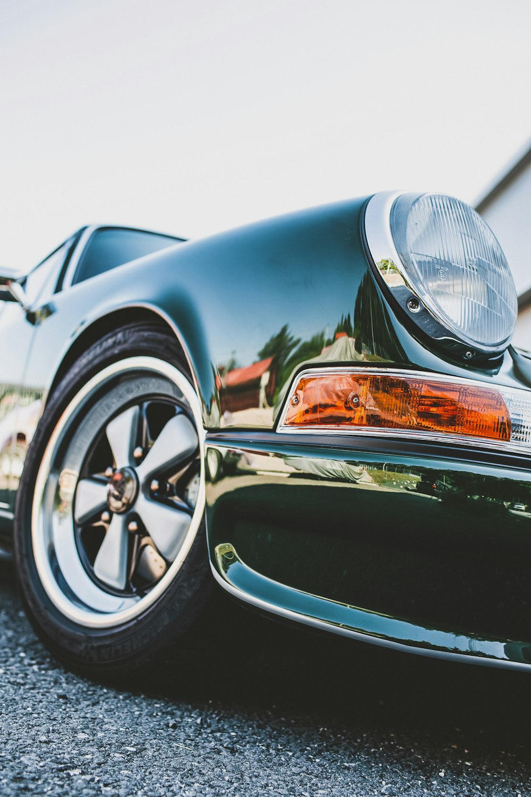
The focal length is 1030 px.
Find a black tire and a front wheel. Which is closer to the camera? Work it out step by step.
Black tire: at (177, 592), depth ≈ 146.9 cm
Front wheel: at (114, 506), depth ≈ 165.1 cm
Comparison: 146.9 < 165.1
Closer to the camera: black tire
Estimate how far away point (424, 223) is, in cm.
138.5
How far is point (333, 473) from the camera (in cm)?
132.4
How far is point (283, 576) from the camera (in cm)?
138.0
